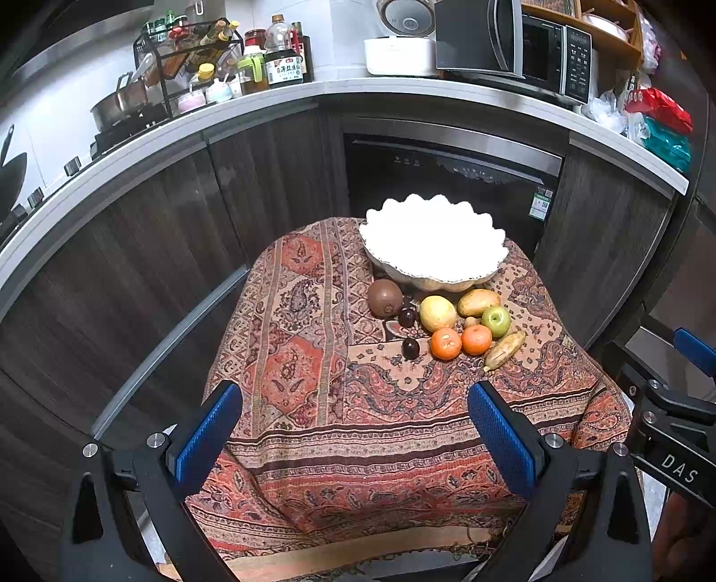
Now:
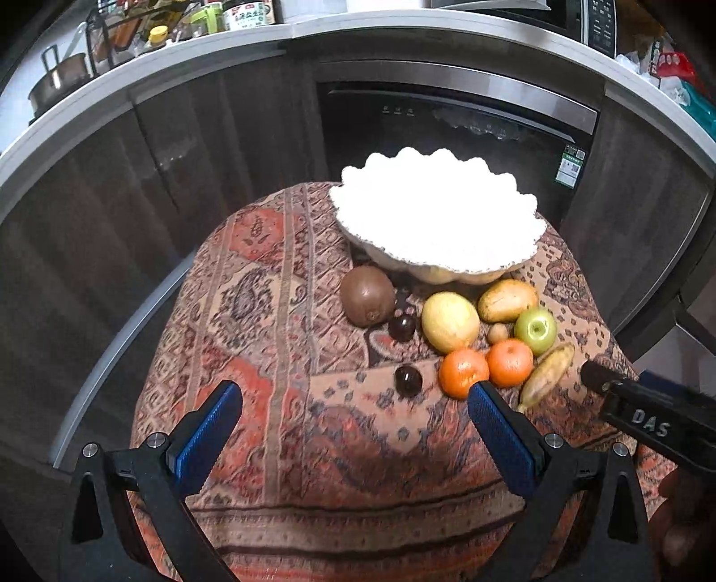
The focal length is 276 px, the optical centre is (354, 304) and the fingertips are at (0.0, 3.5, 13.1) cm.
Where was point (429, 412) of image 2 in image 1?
[424, 368]
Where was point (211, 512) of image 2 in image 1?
[278, 434]
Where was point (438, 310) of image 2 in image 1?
[428, 306]
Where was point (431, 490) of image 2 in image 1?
[426, 416]
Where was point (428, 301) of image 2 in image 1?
[423, 301]
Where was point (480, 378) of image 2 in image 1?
[455, 345]
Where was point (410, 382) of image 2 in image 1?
[412, 349]
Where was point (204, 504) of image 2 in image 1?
[274, 428]
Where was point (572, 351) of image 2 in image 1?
[523, 335]
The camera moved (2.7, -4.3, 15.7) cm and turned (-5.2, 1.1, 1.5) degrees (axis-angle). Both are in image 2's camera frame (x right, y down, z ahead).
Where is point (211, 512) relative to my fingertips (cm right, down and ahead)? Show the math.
In image 1: (278, 434)
Lens distortion: too large to triangulate
Estimated depth ≈ 16.4 cm
Right of the camera ≈ -12.5 cm
Down from the camera ≈ 18.1 cm
From the fingertips = (right, down, depth) − fingertips = (-12.5, 18.1, 16.4) − (0.0, 3.5, 13.1) = (-12.5, 14.6, 3.3) cm
Between the fingers? no
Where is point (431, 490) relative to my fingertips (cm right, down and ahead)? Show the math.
In image 1: (426, 416)
Lens distortion: too large to triangulate
Estimated depth ≈ 18.3 cm
Right of the camera ≈ 6.4 cm
Down from the camera ≈ 15.4 cm
From the fingertips = (right, down, depth) − fingertips = (6.4, 15.4, 18.3) − (0.0, 3.5, 13.1) = (6.4, 11.9, 5.2) cm
Between the fingers? no
